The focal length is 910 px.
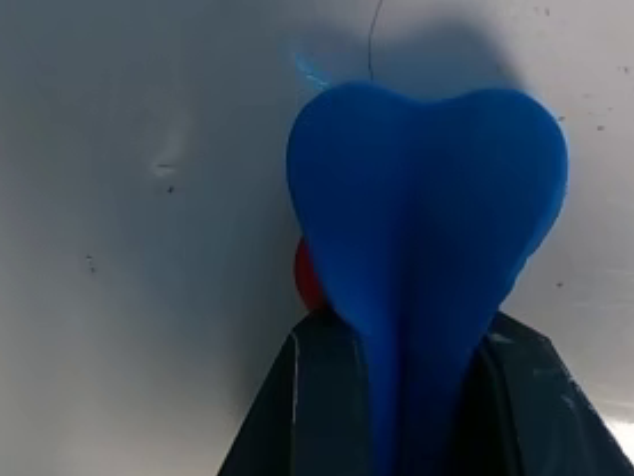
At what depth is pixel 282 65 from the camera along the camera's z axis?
0.13 metres

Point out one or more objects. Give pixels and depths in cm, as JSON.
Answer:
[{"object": "blue eraser", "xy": [422, 239], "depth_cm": 10.8}]

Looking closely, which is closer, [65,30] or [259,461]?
[259,461]

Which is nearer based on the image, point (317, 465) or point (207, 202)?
point (317, 465)

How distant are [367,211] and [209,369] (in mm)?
45

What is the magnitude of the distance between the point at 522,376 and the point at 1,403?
0.276 ft

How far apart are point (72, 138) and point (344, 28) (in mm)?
42

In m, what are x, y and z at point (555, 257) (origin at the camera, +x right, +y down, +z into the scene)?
(0.035, 0.003, 0.133)

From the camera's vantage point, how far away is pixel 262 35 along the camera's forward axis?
0.421 feet

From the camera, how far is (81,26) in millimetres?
129

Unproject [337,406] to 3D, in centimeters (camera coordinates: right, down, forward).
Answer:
(0.2, 1.8, 9.5)

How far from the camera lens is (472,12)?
0.414 ft

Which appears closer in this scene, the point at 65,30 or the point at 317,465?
the point at 317,465

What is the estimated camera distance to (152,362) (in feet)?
0.46

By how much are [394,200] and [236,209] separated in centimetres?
3.3

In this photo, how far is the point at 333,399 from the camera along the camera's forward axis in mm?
96

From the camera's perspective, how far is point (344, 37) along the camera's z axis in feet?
0.42

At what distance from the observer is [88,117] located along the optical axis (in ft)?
0.43
